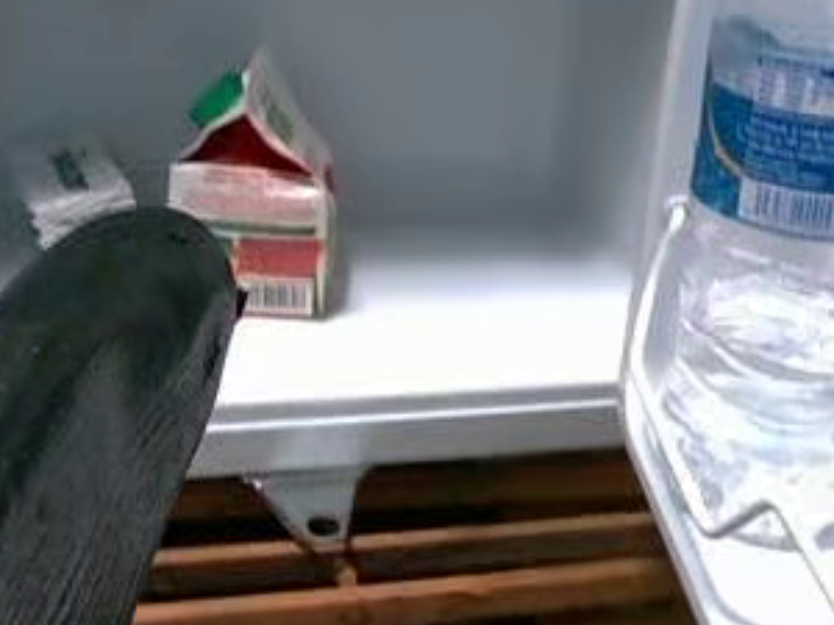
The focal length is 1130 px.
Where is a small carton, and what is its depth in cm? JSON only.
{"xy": [254, 173], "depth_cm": 47.5}
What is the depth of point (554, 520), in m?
0.462
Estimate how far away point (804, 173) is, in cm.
28.5
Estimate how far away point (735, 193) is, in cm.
30.0
